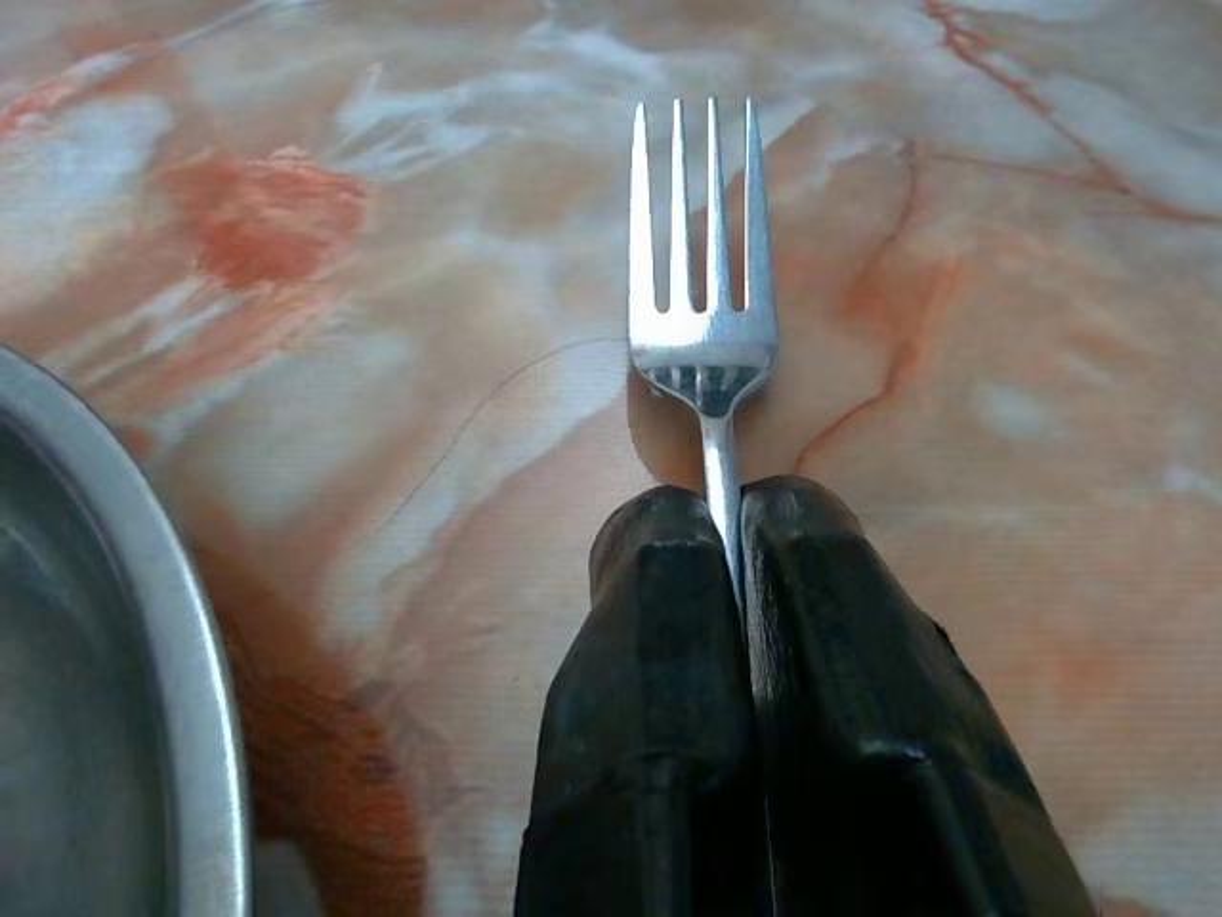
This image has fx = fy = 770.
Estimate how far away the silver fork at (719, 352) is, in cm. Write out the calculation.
Real span ≈ 2.5 cm
Opposite edges: (631, 352), (776, 352)
Span in the image = 776 - 631 = 145 px
Distance from the camera = focal length · real span / span in the image = 770 · 2.5 / 145 = 13.3 cm
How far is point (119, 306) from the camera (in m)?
0.143
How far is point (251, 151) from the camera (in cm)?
16.8
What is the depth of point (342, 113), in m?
0.172
